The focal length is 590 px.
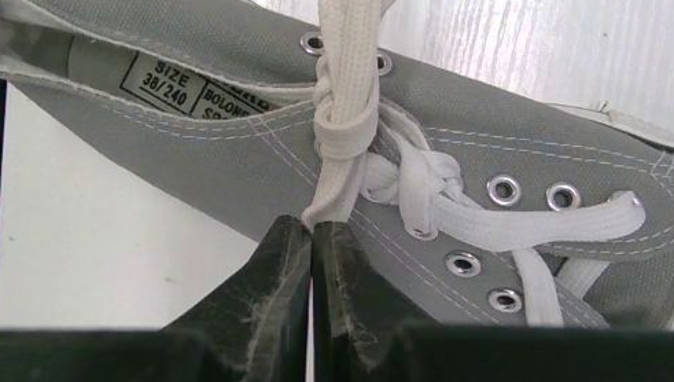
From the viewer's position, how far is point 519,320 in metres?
0.168

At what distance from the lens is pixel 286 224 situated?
14.1 centimetres

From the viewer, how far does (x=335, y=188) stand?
0.141 m

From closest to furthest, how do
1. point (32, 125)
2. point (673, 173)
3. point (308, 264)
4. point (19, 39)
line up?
point (308, 264) < point (19, 39) < point (673, 173) < point (32, 125)

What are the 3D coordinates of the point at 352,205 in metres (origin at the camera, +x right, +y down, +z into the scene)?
(0.004, 0.003, 0.144)

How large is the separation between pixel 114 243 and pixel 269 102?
10.1cm

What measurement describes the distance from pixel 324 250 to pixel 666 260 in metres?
0.099

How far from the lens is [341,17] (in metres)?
0.139

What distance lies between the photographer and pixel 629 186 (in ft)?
0.533

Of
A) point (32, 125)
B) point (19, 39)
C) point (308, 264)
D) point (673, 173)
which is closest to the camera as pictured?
point (308, 264)

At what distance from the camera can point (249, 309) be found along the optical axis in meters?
0.091

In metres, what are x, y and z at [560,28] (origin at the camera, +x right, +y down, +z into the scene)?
(0.074, -0.054, 0.194)

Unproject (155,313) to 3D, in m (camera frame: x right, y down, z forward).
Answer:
(-0.069, 0.046, 0.224)

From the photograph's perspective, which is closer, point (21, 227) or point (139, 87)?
point (139, 87)

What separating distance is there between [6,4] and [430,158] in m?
0.108

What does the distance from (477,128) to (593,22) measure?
0.217ft

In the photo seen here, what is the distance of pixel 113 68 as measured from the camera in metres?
0.159

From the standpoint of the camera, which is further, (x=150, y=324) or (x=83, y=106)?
(x=150, y=324)

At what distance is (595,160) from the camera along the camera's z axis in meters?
0.164

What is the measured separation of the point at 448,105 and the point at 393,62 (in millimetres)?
19

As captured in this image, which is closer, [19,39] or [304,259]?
[304,259]

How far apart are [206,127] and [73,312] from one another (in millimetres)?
118

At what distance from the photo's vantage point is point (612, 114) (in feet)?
0.643
